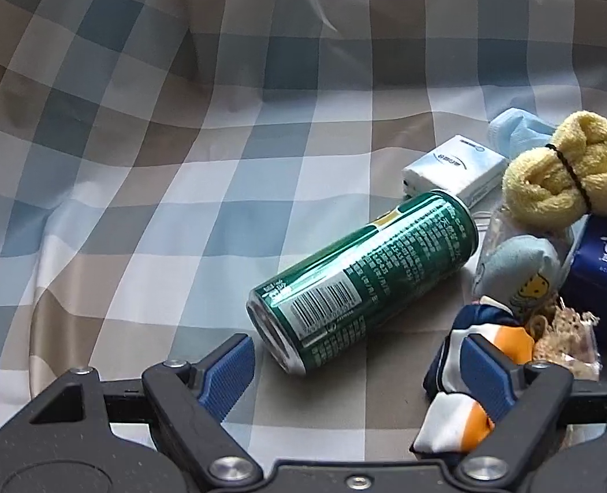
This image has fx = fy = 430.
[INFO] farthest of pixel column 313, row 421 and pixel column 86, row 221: pixel column 86, row 221
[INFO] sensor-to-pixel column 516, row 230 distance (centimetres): 22
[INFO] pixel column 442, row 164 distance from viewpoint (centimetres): 32
